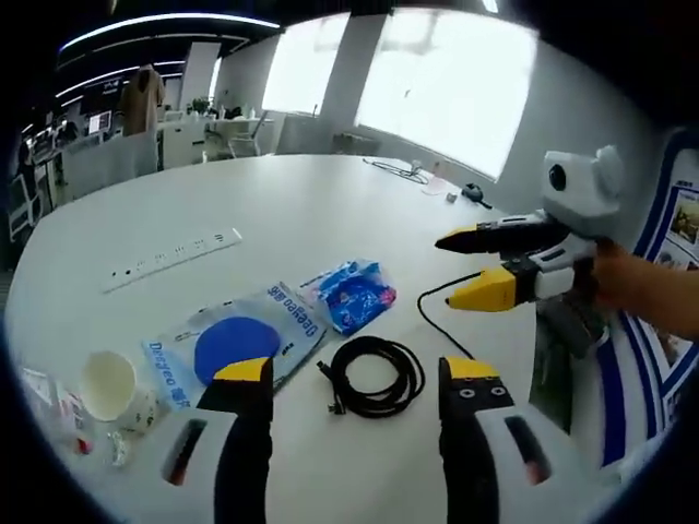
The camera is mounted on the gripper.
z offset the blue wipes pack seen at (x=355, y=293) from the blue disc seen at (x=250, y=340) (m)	0.111
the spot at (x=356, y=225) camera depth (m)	0.561
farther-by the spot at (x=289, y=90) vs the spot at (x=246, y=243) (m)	2.577
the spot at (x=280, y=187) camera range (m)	0.648
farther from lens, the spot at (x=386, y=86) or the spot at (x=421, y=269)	spot at (x=386, y=86)
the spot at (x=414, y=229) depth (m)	0.634
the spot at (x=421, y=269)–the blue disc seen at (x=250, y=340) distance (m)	0.362
